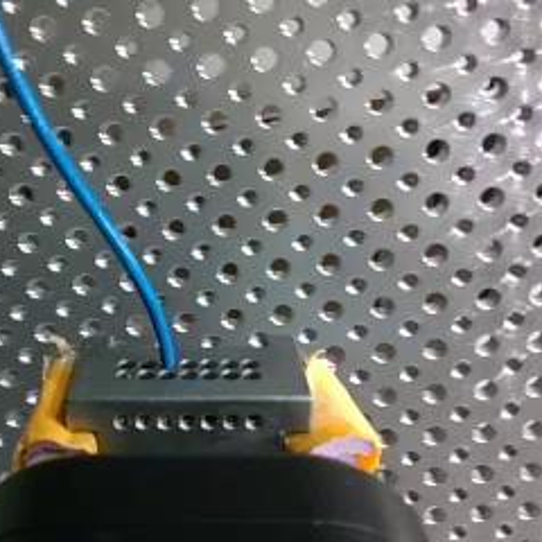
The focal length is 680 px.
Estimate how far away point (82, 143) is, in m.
0.265
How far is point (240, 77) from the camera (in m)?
0.252
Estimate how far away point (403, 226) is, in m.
0.265
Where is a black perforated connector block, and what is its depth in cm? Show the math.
Location: (222, 405)
Opposite edges: (68, 395), (308, 395)
Size in pixels = 308 - 68 = 240 px
Real size ≈ 4.4 cm
Distance = focal length × real size / size in pixels = 680 × 4.4 / 240 = 12.5 cm
